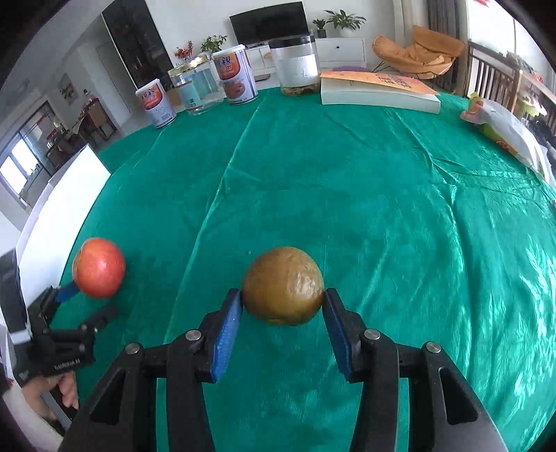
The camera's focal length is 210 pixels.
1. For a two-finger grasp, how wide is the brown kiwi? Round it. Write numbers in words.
five centimetres
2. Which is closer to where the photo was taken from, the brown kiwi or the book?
the brown kiwi
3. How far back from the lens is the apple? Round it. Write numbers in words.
sixteen centimetres
